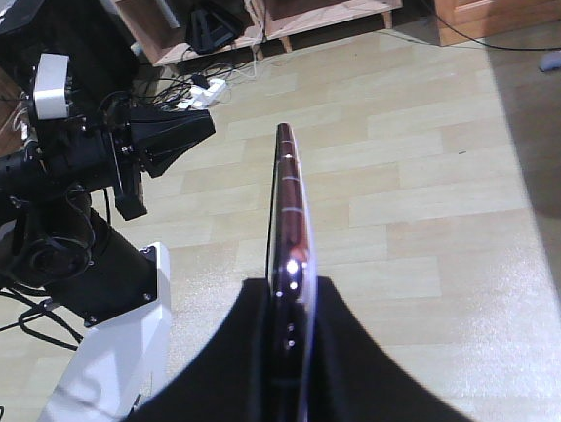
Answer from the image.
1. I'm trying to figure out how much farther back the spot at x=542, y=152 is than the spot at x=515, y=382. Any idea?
32 centimeters.
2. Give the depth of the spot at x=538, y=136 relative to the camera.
144 centimeters.
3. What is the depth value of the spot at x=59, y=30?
200 centimeters.
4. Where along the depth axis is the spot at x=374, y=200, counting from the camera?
152 centimeters.
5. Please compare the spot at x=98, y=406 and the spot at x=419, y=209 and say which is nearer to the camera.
The spot at x=98, y=406.
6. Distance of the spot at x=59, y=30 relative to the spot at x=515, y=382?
205 centimeters.
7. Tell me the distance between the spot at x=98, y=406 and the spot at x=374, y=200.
117 centimeters.
